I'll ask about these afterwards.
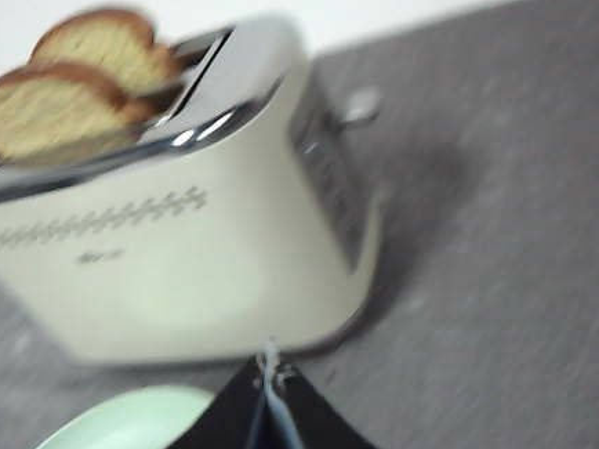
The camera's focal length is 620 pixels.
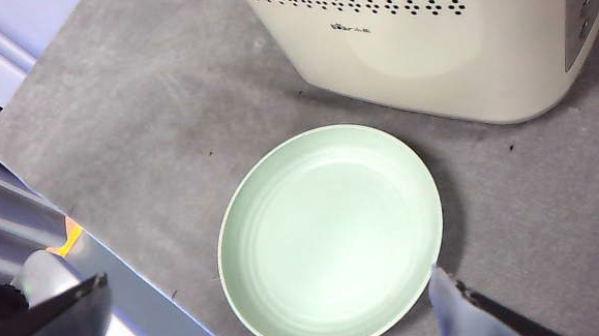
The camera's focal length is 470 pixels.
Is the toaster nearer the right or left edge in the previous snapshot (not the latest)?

left

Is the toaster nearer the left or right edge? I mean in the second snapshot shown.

right

